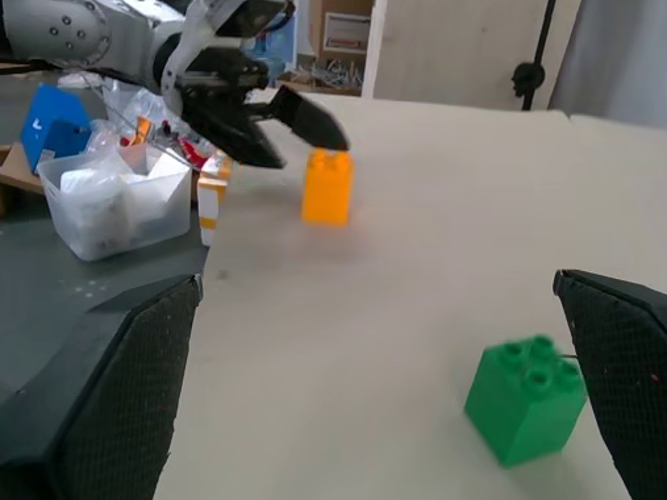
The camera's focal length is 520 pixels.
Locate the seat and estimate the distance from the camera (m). I can't tell, because I don't see any seat.
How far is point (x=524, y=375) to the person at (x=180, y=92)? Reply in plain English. The camera can't see the person from here.
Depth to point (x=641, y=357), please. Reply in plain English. The distance from the camera to point (x=641, y=357) comes out to 0.074 metres.
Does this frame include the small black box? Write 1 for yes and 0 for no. 0
